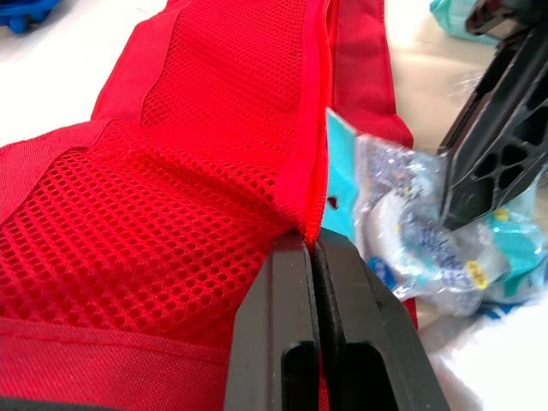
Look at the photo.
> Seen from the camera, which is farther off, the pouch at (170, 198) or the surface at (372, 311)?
the pouch at (170, 198)
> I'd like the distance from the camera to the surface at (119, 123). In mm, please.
152 mm
